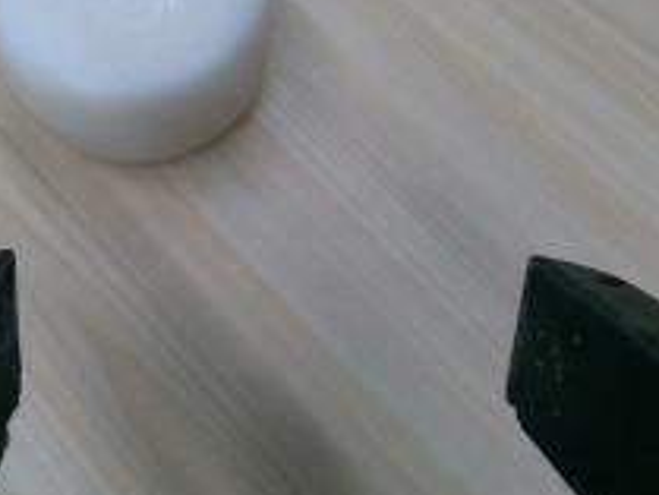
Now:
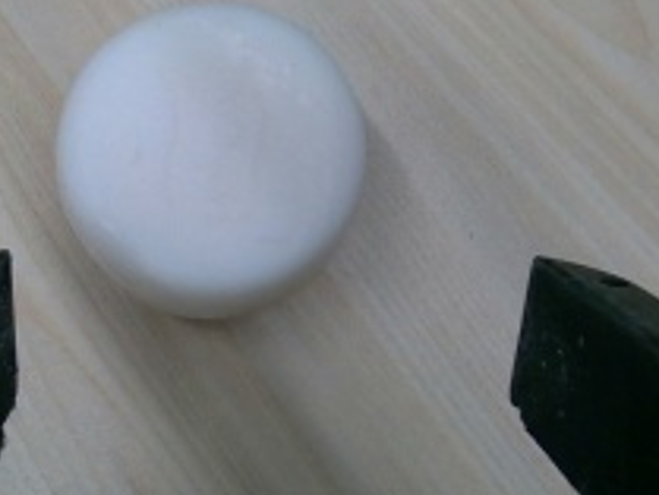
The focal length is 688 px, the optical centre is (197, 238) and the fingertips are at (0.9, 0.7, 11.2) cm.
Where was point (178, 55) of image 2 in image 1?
out of view
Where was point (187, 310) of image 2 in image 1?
[117, 144]
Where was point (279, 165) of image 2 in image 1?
out of view
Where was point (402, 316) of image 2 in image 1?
[334, 152]
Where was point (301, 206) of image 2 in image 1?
[211, 15]
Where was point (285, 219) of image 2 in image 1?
[197, 28]
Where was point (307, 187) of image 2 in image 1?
out of view
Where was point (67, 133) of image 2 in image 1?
out of view
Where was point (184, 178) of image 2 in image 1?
[99, 3]
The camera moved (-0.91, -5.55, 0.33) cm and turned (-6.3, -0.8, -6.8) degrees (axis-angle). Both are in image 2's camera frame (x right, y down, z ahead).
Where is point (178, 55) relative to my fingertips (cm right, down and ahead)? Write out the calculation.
In image 1: out of view, so can't triangulate
Estimated depth ≈ 14.1 cm
Right of the camera = (x − centre x) × depth ÷ focal length = (178 − 197) × 14.1 ÷ 688 = -0.4 cm
Down from the camera = (y − centre y) × depth ÷ focal length = (55 − 238) × 14.1 ÷ 688 = -3.8 cm
From the fingertips = (right, down, depth) − fingertips = (-0.4, -3.8, 14.1) − (0.9, 0.7, 11.2) = (-1.3, -4.5, 2.9) cm
Between the fingers? no
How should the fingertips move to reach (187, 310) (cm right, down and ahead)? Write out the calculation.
In image 1: (117, 144)
Lens distortion: small
Without the rotation = (117, 144) rotated by (6.3, 0.8, 6.8) degrees = (142, 57)
Disparity in y = 57 − 310 = -253 px
Pixels from centre = 57 − 238 = -181 px
Depth = (focal length × move down − pixels from centre × move ahead) ÷ disparity = (688 × (-5.55) − (-181) × 0.33) ÷ (-253) = (-3818.4 − (-59.73)) ÷ (-253) = -3758.67 ÷ (-253) = 14.9 cm
Right of the camera = (x − centre x) × depth ÷ focal length = (187 − 197) × 14.9 ÷ 688 = -0.2 cm
Down from the camera = (y − centre y) × depth ÷ focal length = (310 − 238) × 14.9 ÷ 688 = 1.6 cm
From the fingertips = (right, down, depth) − fingertips = (-0.2, 1.6, 14.9) − (0.9, 0.7, 11.2) = (-1.1, 0.9, 3.7) cm
Between the fingers? no
